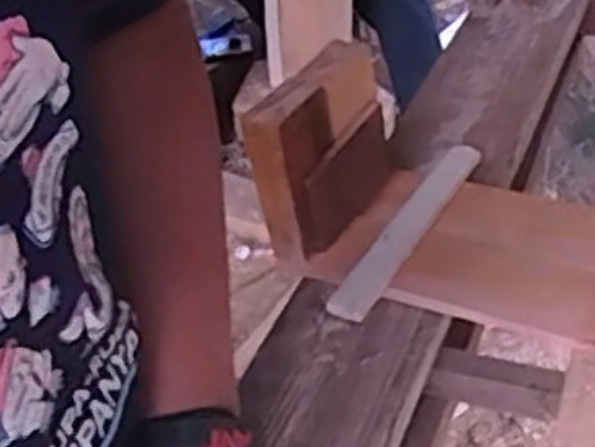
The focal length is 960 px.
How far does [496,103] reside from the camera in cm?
113.6

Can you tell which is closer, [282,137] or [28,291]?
[28,291]

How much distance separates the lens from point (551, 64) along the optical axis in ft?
4.038

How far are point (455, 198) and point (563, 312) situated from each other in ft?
0.673

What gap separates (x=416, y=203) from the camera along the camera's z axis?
1.011 meters

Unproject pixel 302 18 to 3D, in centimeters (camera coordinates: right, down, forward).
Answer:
(1.5, -42.6, 200.4)

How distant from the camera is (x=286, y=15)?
201.6 cm

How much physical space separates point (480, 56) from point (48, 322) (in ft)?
3.246

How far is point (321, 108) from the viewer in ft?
3.031

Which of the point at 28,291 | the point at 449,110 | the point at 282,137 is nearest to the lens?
the point at 28,291

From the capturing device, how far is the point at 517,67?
122.6 cm

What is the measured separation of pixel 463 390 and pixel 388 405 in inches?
4.66

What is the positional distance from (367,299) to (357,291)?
0.014 m

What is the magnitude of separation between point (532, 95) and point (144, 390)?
2.711 feet

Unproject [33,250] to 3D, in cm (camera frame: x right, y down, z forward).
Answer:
(-9.0, 0.9, 34.5)

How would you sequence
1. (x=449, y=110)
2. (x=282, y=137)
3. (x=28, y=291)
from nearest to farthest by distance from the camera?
(x=28, y=291) → (x=282, y=137) → (x=449, y=110)

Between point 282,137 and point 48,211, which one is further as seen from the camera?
point 282,137

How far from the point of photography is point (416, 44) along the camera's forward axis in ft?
7.227

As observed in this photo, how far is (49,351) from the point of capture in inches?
14.52

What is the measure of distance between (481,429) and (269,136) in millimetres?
847

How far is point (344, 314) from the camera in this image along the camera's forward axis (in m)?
0.882

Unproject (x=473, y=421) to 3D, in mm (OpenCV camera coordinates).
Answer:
(291, 325, 1543)
